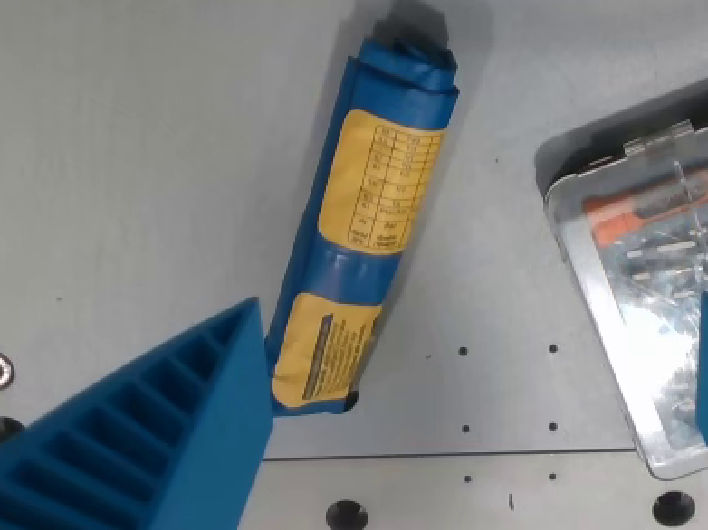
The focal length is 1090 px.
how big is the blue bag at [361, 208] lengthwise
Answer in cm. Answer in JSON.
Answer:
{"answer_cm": 15.1}
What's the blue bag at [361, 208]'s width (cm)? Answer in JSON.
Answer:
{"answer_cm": 3.8}
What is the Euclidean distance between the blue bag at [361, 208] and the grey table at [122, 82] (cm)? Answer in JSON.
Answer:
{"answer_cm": 9.8}
